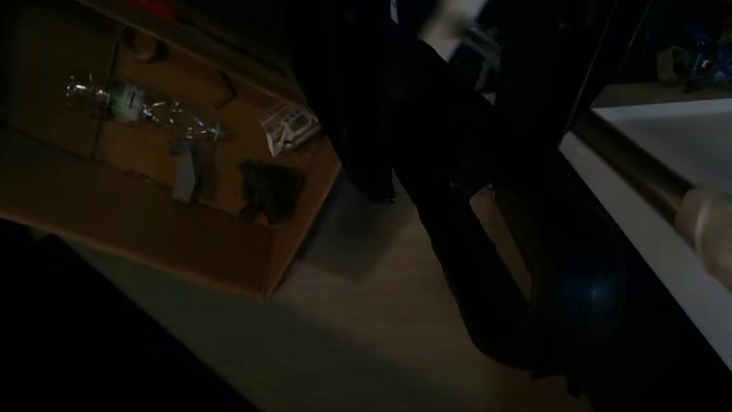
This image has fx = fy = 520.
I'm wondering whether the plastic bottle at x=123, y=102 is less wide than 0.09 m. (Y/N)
Y
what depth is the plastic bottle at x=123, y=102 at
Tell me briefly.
About 0.646 m.
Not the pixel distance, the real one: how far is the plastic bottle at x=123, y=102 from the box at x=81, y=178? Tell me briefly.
Looks like 0.118 m.
